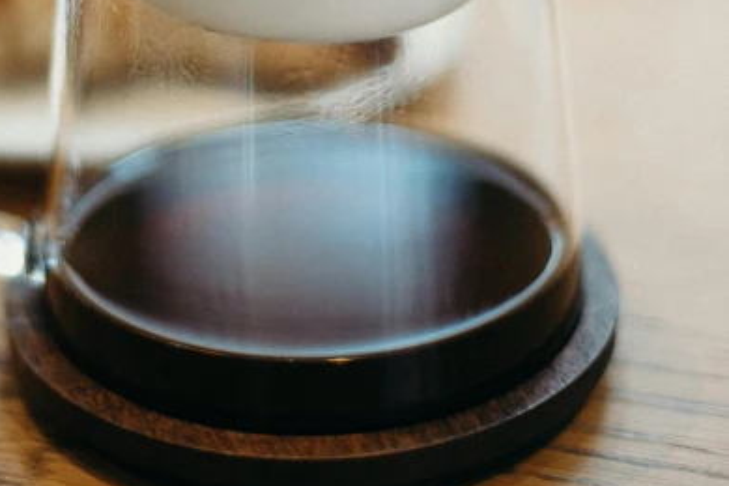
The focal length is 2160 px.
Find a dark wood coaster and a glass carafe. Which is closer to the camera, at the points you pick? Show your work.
Dark wood coaster: pixel (314, 455), depth ≈ 37.5 cm
Glass carafe: pixel (283, 129), depth ≈ 42.1 cm
Comparison: 37.5 < 42.1
Answer: dark wood coaster
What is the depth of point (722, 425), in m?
0.40
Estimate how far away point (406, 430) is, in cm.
38.0
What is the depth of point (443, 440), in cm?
37.8
